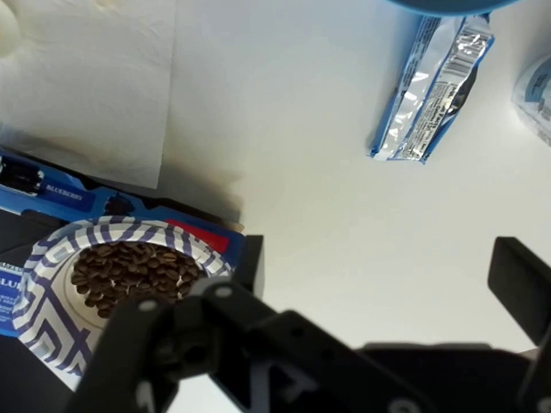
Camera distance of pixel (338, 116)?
about 0.319 metres
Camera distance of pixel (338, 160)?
about 0.339 metres
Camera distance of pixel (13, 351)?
about 0.441 metres
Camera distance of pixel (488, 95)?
about 0.316 metres
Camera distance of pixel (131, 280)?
about 0.322 metres
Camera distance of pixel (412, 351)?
about 0.093 metres
